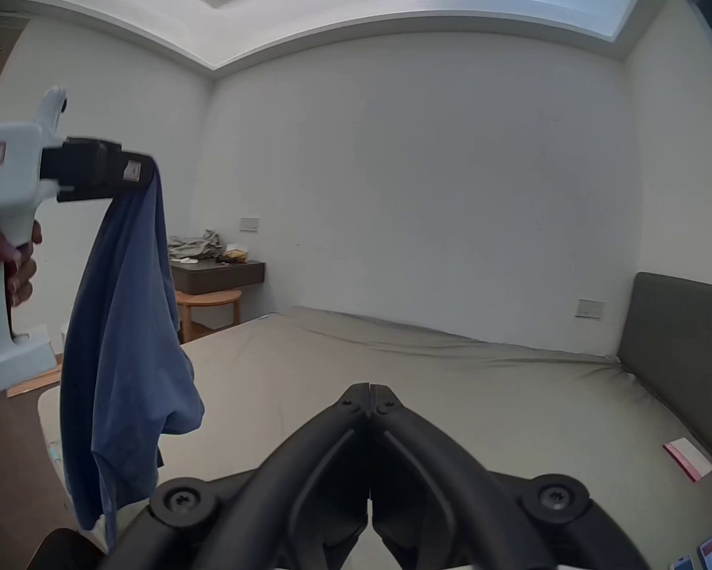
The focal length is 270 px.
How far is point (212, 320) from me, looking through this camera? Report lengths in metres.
1.95

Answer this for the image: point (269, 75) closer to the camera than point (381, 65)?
No

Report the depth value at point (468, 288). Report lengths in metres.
1.34

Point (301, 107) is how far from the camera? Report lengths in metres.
1.55

